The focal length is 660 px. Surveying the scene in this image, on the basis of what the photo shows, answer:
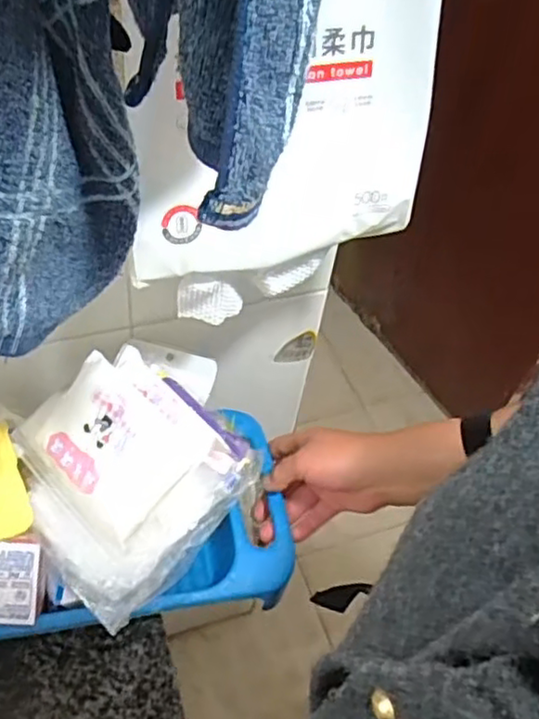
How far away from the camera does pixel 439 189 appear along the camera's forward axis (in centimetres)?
116.6

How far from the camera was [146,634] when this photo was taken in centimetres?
55.9

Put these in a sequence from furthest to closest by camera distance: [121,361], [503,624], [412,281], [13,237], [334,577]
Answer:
1. [412,281]
2. [334,577]
3. [121,361]
4. [13,237]
5. [503,624]

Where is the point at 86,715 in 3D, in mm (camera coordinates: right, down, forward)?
(-139, 267, 517)

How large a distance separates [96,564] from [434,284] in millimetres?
1051

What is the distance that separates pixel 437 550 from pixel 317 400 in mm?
1400

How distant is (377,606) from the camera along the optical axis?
12.56 inches

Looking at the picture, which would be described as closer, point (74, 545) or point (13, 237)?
point (13, 237)

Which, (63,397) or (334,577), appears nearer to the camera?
(63,397)

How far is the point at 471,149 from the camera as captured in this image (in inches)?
42.18

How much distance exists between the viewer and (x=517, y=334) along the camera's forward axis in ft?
4.62

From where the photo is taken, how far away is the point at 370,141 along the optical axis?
431 mm

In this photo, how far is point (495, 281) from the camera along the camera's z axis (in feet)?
4.37

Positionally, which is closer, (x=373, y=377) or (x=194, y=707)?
(x=194, y=707)

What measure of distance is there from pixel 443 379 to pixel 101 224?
52.60 inches

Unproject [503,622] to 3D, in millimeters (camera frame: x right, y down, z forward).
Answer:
(67, 75, 204)

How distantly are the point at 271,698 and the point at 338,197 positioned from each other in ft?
3.46

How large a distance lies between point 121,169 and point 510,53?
75.9cm

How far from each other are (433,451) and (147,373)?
0.23 m

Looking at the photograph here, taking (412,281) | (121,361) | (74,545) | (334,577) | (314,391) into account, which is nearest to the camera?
(74,545)

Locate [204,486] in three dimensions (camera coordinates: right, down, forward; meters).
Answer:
(-0.053, 0.099, 0.533)

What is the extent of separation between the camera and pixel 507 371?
1.47m

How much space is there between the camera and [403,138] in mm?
434
